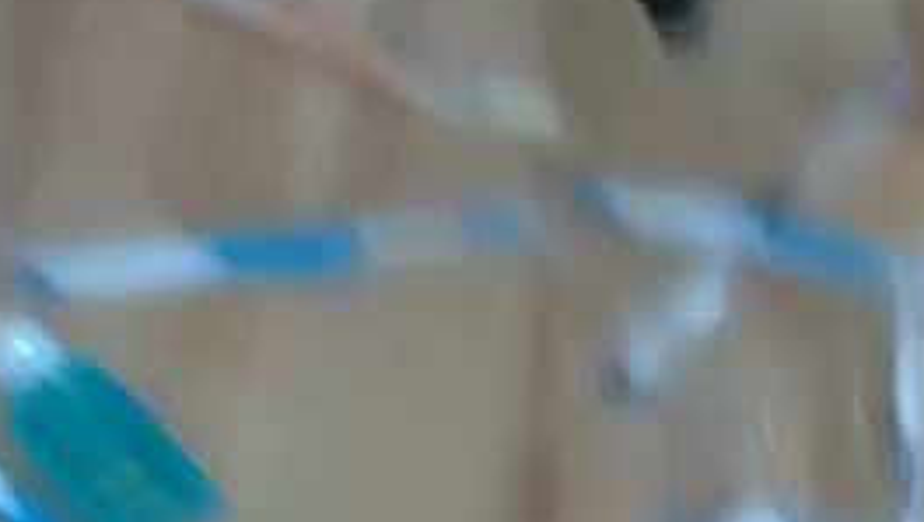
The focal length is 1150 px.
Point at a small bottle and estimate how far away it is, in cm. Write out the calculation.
Location: (106, 453)
Edges: (35, 472), (128, 392)
Size in pixels = √((128 − 35)² + (472 − 392)²) = 123 px
True size ≈ 3.9 cm
Depth = focal length × true size ÷ size in pixels = 1150 × 3.9 ÷ 123 = 36.5 cm
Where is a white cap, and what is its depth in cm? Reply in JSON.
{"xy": [19, 355], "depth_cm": 38.6}
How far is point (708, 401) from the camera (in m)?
0.421
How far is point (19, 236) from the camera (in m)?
0.398
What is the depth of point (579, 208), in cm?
43.3
